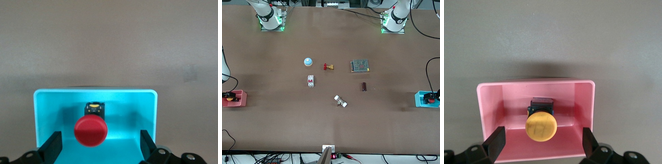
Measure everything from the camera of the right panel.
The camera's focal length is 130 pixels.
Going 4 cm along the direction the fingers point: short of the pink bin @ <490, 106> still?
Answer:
No.
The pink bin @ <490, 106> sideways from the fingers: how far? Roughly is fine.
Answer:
Left: 8 cm.
